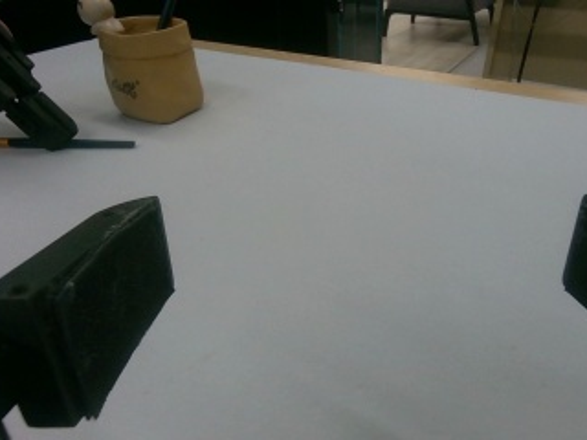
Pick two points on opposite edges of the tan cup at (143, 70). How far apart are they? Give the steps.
True size ≈ 7.8 cm
Edges: (107, 79), (195, 59)
Apparent size = √((195 - 107)² + (79 - 59)²) = 90 px
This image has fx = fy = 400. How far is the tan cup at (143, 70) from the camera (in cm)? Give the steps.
Distance from the camera = focal length × true size / apparent size = 400 × 7.8 / 90 = 34.7 cm
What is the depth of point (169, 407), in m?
0.151
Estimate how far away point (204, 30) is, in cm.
140.9
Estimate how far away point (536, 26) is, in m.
1.331
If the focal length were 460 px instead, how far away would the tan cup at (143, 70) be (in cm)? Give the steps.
Distance from the camera = focal length × true size / apparent size = 460 × 7.8 / 90 = 39.9 cm
